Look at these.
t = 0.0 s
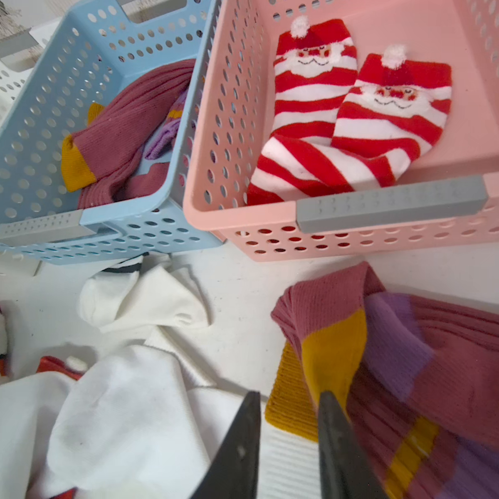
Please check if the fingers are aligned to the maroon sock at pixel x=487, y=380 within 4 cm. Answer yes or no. no
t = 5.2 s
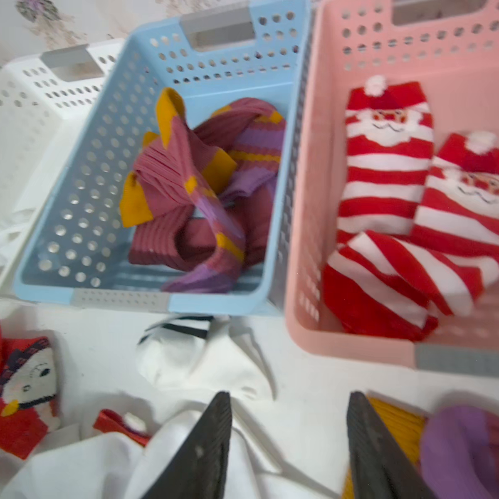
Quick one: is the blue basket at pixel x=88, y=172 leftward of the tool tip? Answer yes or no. yes
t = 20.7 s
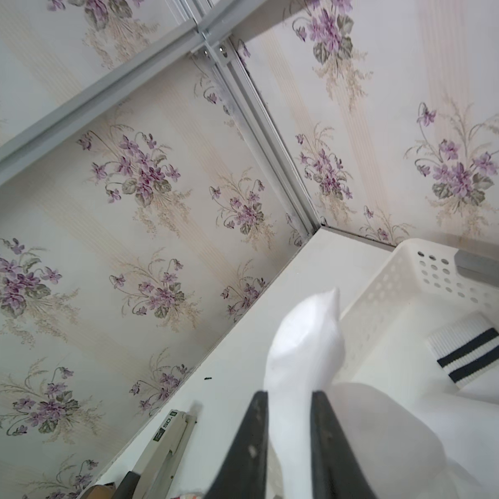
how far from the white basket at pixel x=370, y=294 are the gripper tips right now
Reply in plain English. About 26.8 cm.
